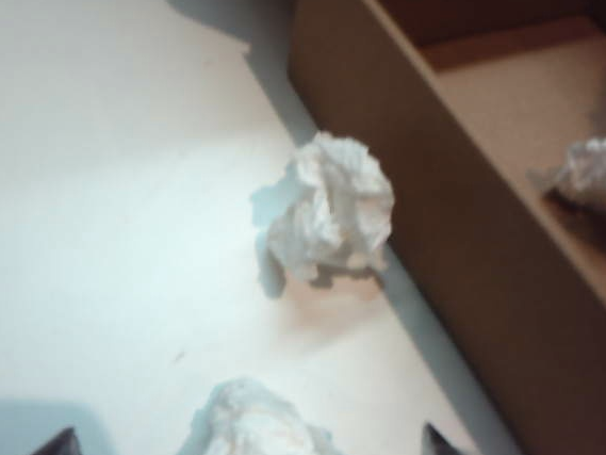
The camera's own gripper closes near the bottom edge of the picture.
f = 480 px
Input: How much should the claw move across and up or down to aim at the box at <521, 116>?
[a] left 0.112m, down 0.024m
[b] left 0.112m, up 0.024m
[c] right 0.112m, down 0.024m
[d] right 0.112m, up 0.024m
Output: [d]
Input: Given the gripper's current pointing direction, how far ahead of the fingertips is the box at <521, 116>?
[a] 0.093m
[b] 0.164m
[c] 0.288m
Output: [b]
